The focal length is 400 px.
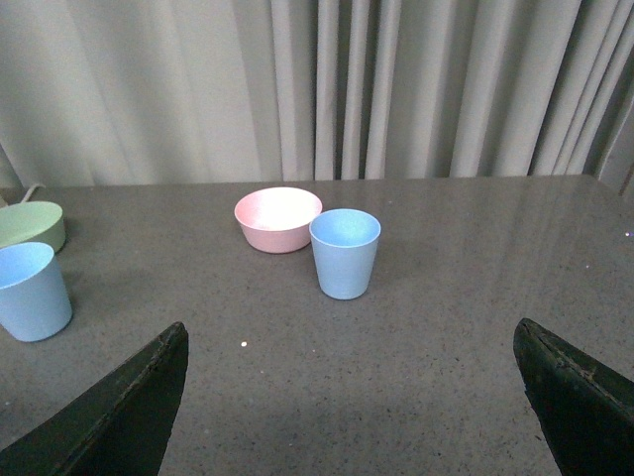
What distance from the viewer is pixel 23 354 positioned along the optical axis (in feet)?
1.28

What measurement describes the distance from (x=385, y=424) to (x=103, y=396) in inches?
11.57

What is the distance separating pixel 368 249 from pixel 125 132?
0.51 metres

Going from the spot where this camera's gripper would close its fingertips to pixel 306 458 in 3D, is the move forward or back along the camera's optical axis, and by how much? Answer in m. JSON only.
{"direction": "forward", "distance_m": 0.199}

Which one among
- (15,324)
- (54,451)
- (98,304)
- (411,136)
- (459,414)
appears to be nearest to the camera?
(54,451)

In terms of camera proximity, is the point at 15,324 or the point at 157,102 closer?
the point at 15,324

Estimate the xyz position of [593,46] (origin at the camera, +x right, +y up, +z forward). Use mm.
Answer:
(406, 289, 574)

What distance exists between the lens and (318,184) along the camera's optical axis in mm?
711

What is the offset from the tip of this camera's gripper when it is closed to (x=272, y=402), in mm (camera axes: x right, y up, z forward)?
(-46, -116, 241)

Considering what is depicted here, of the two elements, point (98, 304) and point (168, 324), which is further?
point (98, 304)

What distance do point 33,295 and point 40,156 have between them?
18.21 inches

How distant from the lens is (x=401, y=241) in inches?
21.74

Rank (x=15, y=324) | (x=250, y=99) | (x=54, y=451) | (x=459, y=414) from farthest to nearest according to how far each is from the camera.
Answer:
(x=250, y=99)
(x=15, y=324)
(x=459, y=414)
(x=54, y=451)

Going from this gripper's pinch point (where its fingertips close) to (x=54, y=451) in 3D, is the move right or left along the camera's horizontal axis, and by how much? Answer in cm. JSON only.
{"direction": "left", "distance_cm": 4.8}

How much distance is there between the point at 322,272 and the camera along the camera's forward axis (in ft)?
1.43

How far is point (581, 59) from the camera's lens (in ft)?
1.93

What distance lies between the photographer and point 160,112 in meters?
0.67

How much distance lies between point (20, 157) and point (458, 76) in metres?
0.78

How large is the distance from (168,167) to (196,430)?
53.3 centimetres

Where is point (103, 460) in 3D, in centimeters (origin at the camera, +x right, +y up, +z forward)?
(-3.6, -3.7, 6.6)

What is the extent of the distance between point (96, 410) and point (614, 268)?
59.1 centimetres

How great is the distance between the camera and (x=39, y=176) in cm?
73.5

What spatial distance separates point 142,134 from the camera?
2.245 ft

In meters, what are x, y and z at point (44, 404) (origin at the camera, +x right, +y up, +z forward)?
(-0.240, -0.142, 0.343)

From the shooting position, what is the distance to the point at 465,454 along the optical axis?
0.983ft

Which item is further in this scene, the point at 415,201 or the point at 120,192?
the point at 120,192

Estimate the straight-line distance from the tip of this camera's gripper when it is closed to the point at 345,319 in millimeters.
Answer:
329
